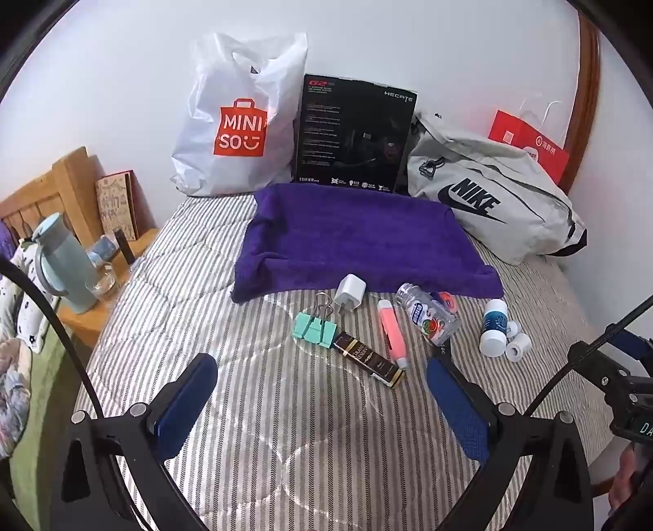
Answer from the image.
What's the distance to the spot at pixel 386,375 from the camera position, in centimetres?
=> ~22.7 cm
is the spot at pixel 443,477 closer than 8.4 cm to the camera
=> No
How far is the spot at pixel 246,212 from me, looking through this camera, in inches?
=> ~16.3 in
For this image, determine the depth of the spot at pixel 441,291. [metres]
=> ~0.312 m
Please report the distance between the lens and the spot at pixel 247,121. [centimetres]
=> ~32.8 cm
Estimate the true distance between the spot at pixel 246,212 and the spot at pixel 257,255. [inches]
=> ~7.0 in
